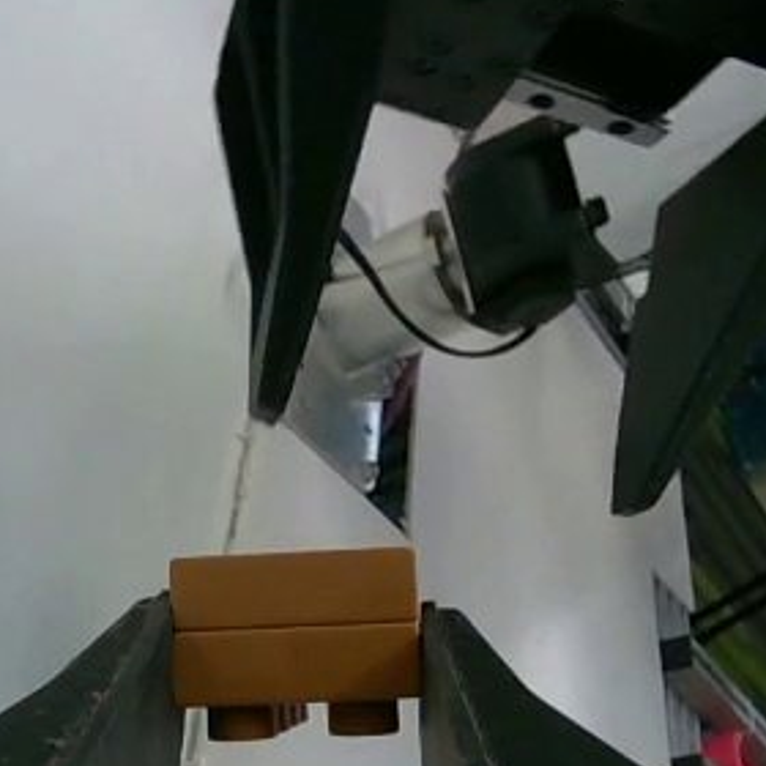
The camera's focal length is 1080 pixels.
Let me know the length of the brown lego brick @ (318, 589). In metres, please. Number only.
=> 0.031
What depth does the camera see the brown lego brick @ (318, 589) at (metres)? Number only.
=> 0.137
